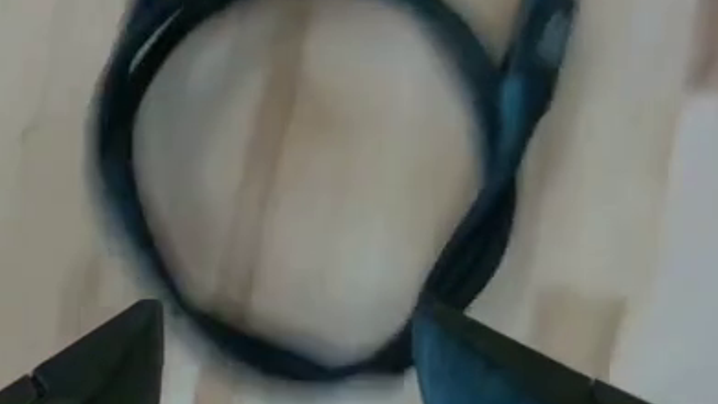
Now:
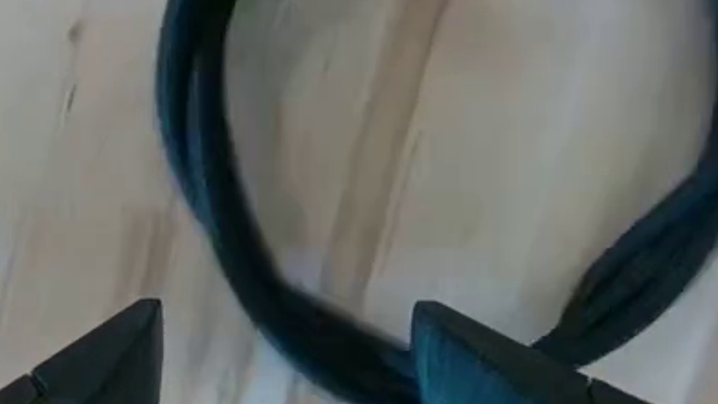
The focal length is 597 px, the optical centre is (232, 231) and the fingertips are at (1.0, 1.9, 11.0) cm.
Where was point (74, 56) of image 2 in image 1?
[25, 148]
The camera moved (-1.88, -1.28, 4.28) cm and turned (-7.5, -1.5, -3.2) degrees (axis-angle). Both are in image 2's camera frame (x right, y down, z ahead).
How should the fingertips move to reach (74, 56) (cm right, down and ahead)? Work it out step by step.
Same point in image 1: (25, 148)
Lens distortion: small
Without the rotation = (25, 148) rotated by (7.5, 1.5, 3.2) degrees = (44, 56)
Parallax in x = 44 − 74 = -30 px
Pixels from centre = 44 − 232 = -188 px
Depth = (focal length × move right − pixels from centre × move ahead) ÷ parallax = (597 × (-1.88) − (-188) × 4.28) ÷ (-30) = (-1122.36 − (-804.64)) ÷ (-30) = -317.72 ÷ (-30) = 10.6 cm
Right of the camera = (x − centre x) × depth ÷ focal length = (74 − 232) × 10.6 ÷ 597 = -2.8 cm
Down from the camera = (y − centre y) × depth ÷ focal length = (56 − 231) × 10.6 ÷ 597 = -3.1 cm
Offset = (right, down, depth) − fingertips = (-2.8, -3.1, 10.6) − (1.0, 1.9, 11.0) = (-3.8, -5.0, -0.4) cm
If I closed now, would that point be between the fingertips? no
